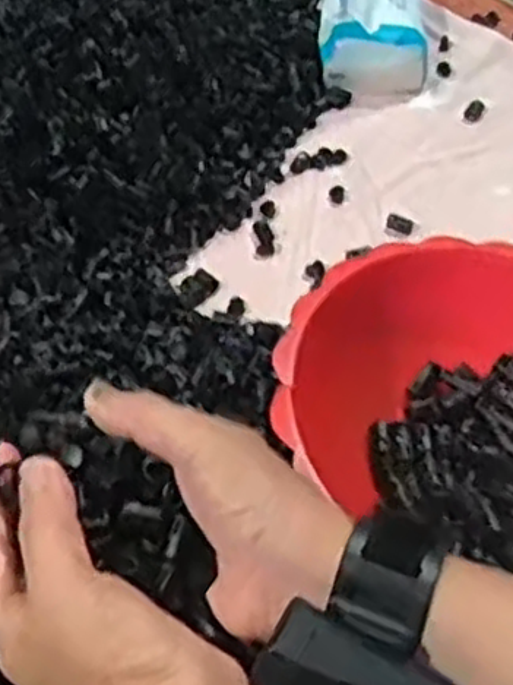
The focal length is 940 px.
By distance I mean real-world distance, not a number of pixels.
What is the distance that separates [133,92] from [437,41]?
1.090 ft

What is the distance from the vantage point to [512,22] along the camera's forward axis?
35.51 inches

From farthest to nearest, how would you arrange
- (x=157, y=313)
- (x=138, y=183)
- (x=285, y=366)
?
(x=138, y=183), (x=157, y=313), (x=285, y=366)

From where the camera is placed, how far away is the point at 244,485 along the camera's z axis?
376 millimetres

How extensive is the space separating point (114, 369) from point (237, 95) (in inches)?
11.92

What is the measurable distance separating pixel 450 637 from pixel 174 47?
1.801 ft

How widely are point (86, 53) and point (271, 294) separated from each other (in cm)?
24.8

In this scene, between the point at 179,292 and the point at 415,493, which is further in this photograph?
the point at 179,292

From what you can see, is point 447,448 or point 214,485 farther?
point 447,448

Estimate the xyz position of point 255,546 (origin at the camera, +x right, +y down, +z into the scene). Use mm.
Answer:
(-1, 78, 370)

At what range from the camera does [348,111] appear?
0.800 metres

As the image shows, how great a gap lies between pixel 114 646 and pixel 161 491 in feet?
0.234

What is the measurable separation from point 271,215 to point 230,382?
20.0cm

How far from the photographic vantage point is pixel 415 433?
53.8 centimetres

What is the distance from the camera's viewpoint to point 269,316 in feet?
2.081

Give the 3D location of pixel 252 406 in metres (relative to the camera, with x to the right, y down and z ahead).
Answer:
(-0.003, 0.036, 0.554)

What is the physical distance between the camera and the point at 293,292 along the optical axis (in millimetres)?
649

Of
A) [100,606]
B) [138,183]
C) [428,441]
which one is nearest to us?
[100,606]

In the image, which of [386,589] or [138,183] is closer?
[386,589]

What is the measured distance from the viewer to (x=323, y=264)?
2.180 feet

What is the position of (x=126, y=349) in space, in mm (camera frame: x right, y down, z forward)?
(-79, 4, 571)

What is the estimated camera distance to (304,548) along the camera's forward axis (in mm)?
361

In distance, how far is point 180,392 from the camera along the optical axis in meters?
0.561
